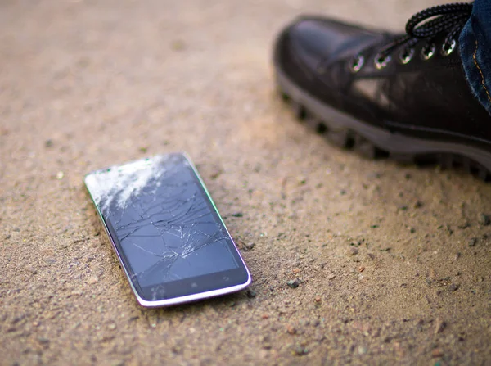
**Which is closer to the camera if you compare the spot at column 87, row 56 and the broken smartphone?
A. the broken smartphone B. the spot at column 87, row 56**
A

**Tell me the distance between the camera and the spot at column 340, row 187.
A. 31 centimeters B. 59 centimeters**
B

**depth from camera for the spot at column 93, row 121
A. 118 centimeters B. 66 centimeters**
B

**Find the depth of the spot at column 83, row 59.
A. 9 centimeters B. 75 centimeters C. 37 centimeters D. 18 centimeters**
B

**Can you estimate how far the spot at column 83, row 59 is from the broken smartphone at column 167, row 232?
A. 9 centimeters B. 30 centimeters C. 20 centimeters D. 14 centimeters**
B

